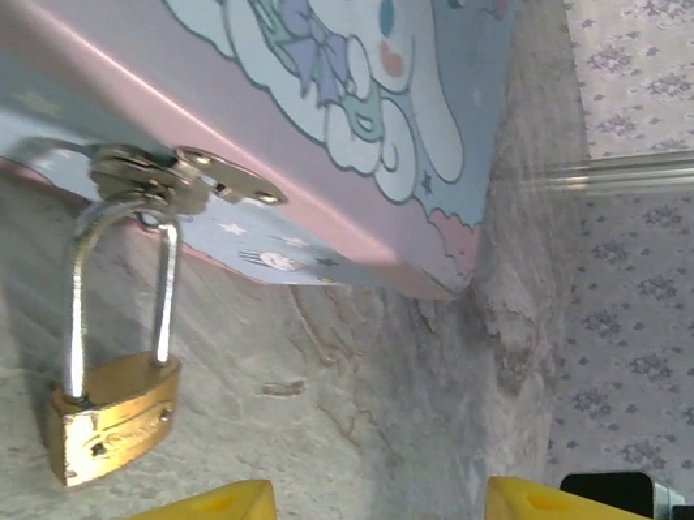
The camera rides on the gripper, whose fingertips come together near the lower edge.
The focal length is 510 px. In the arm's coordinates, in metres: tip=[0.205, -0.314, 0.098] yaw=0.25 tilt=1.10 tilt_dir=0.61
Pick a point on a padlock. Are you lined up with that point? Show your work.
Padlock: pixel (110, 411)
Going straight down, the gripper lands at: (140, 439)
Offset right in the picture ≈ -0.010 m
Offset up in the picture ≈ 0.011 m
Picture right, in the arm's axes = (cos(yaw), sin(yaw)) = (cos(0.25), sin(0.25)) = (0.969, 0.247)
Picture up, in the arm's axes = (-sin(yaw), cos(yaw)) = (-0.247, 0.969)
Move = offset right × picture right + offset up × picture up = -0.010 × (0.969, 0.247) + 0.011 × (-0.247, 0.969) = (-0.012, 0.008) m
Target = tip + move = (0.205, -0.314) + (-0.012, 0.008) = (0.193, -0.306) m
Length of the move = √((-0.012)² + 0.008²) = 0.014 m
Lined up (within 0.02 m)? 0.014 < 0.02, so yes
